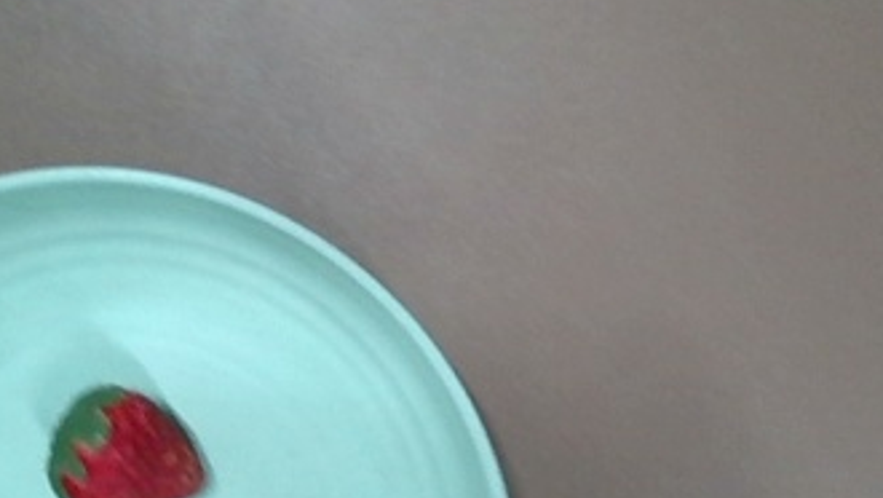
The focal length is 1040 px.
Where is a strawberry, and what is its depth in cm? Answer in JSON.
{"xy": [124, 453], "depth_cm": 23.7}
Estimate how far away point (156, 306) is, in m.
0.259
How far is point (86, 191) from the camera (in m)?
0.243
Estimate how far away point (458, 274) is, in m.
0.265
